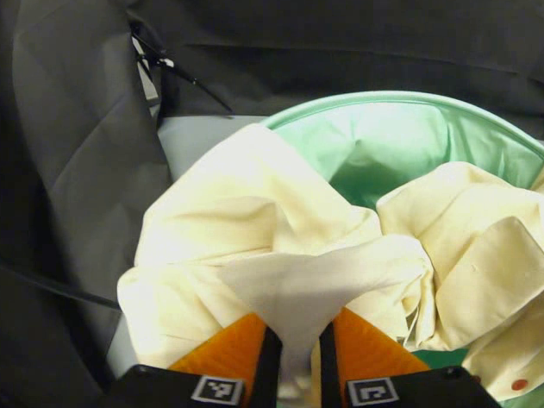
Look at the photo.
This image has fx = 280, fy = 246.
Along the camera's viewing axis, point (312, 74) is 0.800 m out.
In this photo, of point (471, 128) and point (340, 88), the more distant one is point (340, 88).
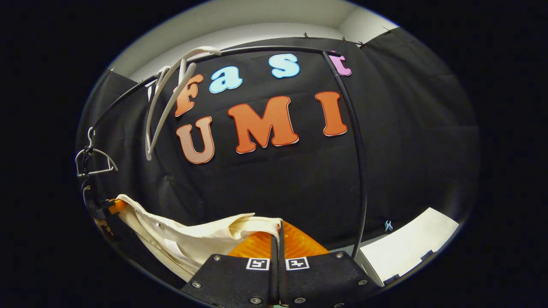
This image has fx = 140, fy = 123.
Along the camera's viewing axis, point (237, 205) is 0.873 m out.
